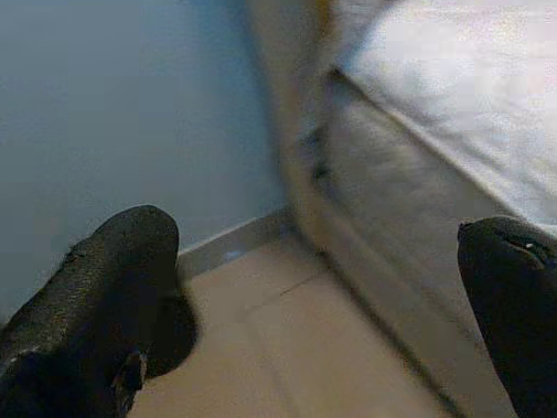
Checking: how far is the point at (45, 336) from my camera right now in cm? Digits only.

6.1

How far does the point at (431, 33) lie from the point of view of this shot in cm? Digits only.

64.7

What's nearer the camera in this picture, the point at (143, 356) or the point at (382, 179)?

point at (143, 356)

Determine the distance from the point at (216, 44) to the point at (143, 356). Answer in cm. Digits only.

85.3

